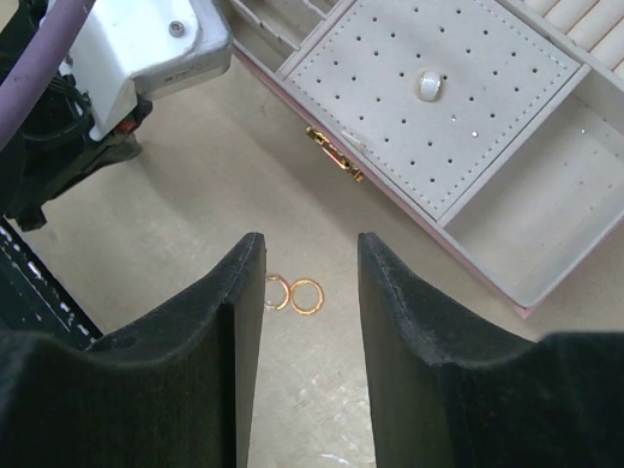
Lateral offset direction of the box seen at (367,0) relative to the TCP: left or right?
right

How far must I push the gripper forward so the fingertips line up with the box seen at (367,0)?
15.0 cm

